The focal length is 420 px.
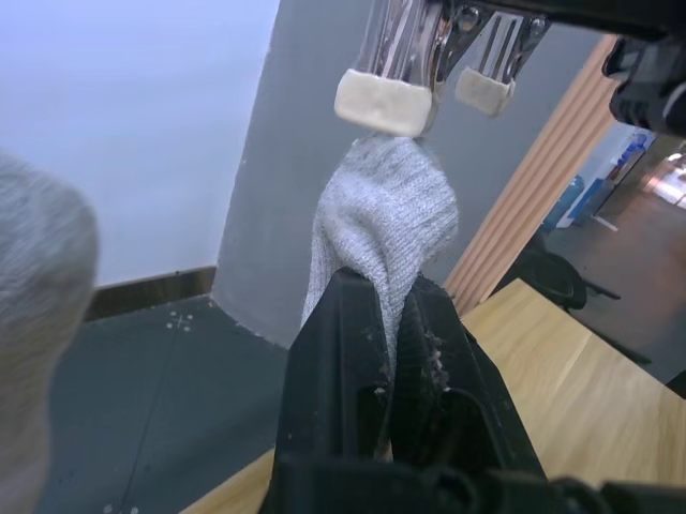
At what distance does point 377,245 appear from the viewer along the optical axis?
82mm

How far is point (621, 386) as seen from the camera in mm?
389

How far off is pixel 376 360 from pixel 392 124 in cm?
5.2

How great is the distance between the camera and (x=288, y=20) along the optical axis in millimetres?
743

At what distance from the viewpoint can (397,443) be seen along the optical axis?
0.218ft

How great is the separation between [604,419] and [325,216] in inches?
14.30

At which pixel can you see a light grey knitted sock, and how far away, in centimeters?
(379, 220), 8.2 centimeters

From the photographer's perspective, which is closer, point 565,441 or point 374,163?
point 374,163

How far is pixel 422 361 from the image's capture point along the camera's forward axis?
0.217 feet

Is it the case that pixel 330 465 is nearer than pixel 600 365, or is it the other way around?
pixel 330 465

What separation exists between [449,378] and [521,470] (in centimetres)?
1.5

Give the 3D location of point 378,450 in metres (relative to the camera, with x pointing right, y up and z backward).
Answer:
(0.005, -0.028, -0.061)

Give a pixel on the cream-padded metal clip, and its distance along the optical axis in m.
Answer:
(413, 75), 0.091 m

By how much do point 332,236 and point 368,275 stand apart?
1.6 cm

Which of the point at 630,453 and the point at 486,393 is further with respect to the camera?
the point at 630,453

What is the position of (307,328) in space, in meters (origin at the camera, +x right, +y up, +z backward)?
(-0.006, -0.012, -0.071)

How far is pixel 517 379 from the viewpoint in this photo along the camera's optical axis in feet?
1.164

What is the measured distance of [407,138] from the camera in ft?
0.294

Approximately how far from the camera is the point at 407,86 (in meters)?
0.091
